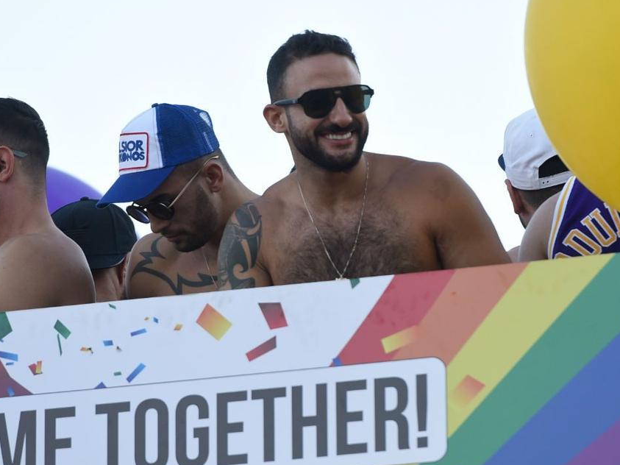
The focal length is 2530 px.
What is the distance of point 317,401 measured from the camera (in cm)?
450

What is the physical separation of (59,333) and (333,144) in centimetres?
286

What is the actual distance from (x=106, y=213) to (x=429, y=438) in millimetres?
5894

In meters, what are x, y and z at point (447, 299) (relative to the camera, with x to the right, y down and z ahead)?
(0.24, 0.12, 4.39)

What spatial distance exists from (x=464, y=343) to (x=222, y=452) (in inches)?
20.3

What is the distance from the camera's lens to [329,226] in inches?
307

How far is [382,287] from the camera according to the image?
4.47 metres

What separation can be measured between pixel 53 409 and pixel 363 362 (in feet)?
2.17

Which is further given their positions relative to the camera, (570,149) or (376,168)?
(376,168)

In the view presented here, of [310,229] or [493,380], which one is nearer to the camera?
[493,380]

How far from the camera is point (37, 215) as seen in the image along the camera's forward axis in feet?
26.4

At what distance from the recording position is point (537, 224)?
7.41 metres

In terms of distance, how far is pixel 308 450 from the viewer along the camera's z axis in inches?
176

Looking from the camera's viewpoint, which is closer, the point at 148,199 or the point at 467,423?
the point at 467,423

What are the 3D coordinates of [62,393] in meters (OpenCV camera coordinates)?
(-0.47, 0.30, 4.77)

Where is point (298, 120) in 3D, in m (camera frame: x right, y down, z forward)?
(-0.04, -0.34, 7.65)

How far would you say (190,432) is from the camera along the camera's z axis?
181 inches

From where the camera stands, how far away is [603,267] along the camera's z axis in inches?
167

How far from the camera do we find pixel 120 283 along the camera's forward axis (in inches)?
400

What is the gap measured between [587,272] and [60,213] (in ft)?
20.5

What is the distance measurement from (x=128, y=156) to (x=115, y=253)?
1021 mm
